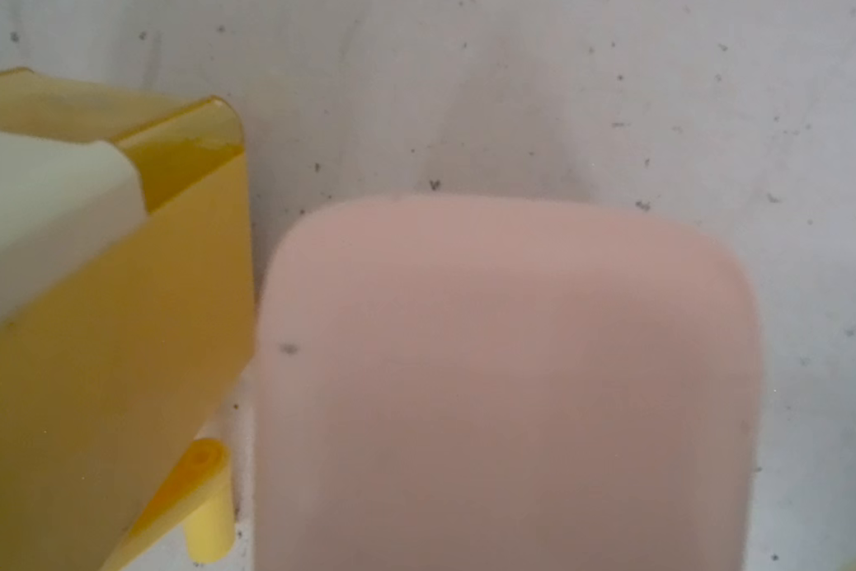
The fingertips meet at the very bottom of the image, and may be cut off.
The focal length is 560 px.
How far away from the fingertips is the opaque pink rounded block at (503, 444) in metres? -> 0.054
